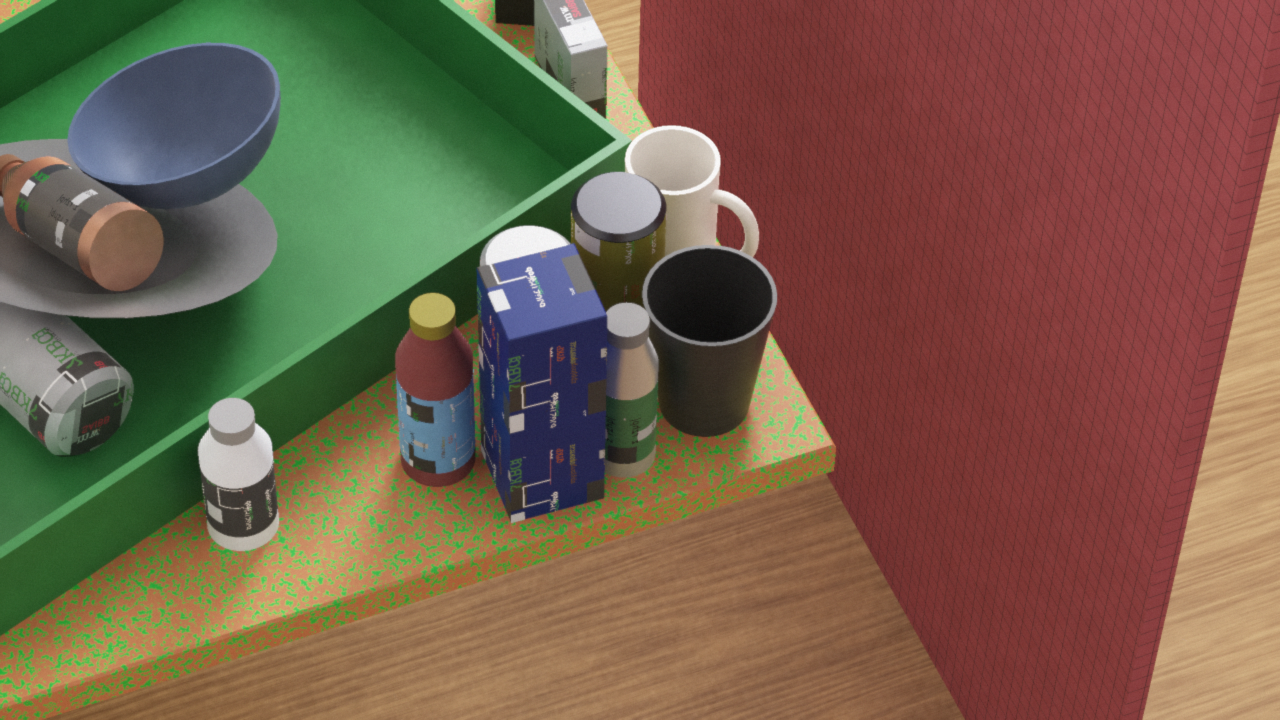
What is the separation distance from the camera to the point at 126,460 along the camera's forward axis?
2.399m

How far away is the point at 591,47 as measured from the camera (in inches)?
100.88

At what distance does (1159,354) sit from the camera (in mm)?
2573

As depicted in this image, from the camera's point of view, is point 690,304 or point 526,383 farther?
point 690,304

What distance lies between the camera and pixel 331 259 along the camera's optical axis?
252.3 centimetres

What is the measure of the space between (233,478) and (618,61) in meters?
1.556

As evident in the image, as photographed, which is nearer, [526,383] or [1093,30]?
[526,383]

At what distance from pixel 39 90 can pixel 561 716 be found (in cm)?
88.3

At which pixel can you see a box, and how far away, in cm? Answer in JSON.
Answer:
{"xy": [542, 381], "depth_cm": 227.0}

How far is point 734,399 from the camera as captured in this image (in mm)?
2395

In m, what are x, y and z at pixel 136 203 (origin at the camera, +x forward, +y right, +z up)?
(2.439, -0.352, 0.110)

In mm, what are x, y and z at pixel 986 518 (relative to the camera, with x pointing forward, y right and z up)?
(3020, 300, -137)

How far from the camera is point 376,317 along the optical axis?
2403mm

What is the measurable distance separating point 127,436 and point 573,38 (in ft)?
1.474

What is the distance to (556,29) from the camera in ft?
8.462

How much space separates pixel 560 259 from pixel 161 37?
53.6cm

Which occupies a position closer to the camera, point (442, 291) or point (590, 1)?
point (442, 291)

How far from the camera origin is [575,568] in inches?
131.18
